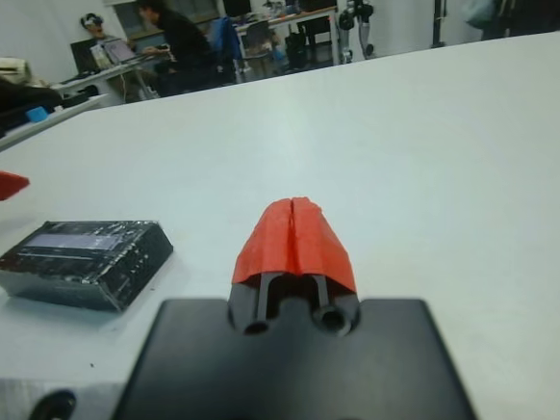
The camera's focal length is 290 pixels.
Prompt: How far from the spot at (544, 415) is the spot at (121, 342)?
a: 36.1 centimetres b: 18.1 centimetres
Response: b

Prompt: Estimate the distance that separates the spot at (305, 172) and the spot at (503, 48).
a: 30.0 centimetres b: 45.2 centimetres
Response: b

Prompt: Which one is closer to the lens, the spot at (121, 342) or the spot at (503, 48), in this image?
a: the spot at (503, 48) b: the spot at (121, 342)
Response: b

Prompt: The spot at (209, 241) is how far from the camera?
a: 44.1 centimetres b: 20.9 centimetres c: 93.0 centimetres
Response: b

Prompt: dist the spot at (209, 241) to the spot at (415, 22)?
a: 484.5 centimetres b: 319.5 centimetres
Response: b

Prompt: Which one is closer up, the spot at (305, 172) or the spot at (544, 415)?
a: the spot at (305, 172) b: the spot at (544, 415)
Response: b

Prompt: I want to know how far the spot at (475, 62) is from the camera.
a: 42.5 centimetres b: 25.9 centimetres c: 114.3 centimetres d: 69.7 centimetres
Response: a

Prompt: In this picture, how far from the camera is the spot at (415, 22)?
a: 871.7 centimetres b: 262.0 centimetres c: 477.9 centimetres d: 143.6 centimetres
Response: b

